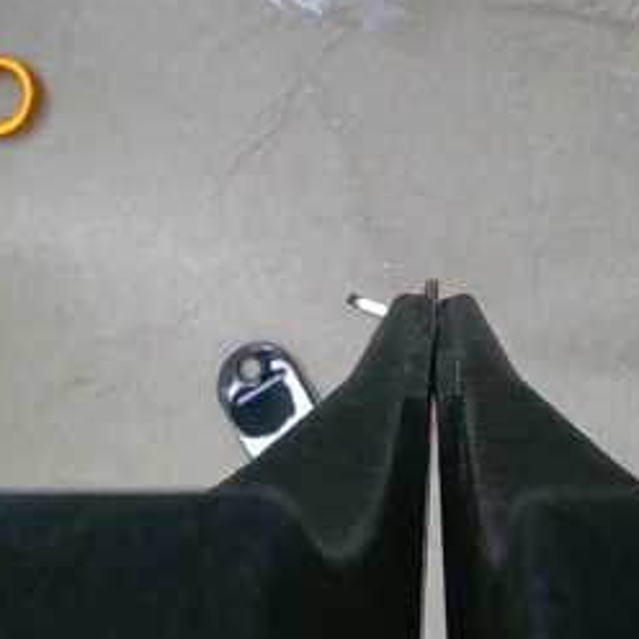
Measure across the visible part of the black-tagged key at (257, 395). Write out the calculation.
True size ~ 2.2 cm
Endpoints: (227, 413), (299, 373)
Size in pixels = sqrt((299 - 227)**2 + (413 - 373)**2) = 82 px
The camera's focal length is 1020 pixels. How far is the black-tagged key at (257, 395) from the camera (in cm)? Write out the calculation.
Depth = focal length * true size / size in pixels = 1020 * 2.2 / 82 = 27.4 cm
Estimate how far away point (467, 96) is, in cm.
27.0
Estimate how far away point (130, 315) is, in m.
0.28
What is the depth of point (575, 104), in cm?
26.7
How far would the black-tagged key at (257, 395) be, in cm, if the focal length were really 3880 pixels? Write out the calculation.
Depth = focal length * true size / size in pixels = 3880 * 2.2 / 82 = 104.1 cm
